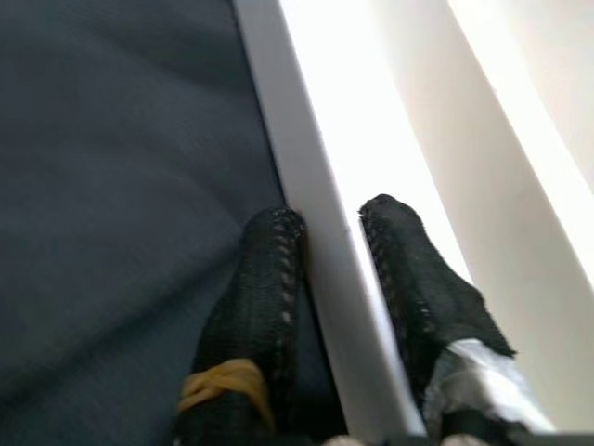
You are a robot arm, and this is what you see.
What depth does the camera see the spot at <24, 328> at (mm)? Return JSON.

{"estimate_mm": 81}

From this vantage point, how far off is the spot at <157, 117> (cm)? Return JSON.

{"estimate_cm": 11.7}

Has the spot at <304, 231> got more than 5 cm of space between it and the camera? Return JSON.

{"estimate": true}

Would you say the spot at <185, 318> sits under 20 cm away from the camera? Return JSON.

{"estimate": true}

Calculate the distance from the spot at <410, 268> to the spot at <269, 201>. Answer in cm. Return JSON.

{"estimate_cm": 5.7}

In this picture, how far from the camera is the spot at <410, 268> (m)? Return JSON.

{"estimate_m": 0.068}

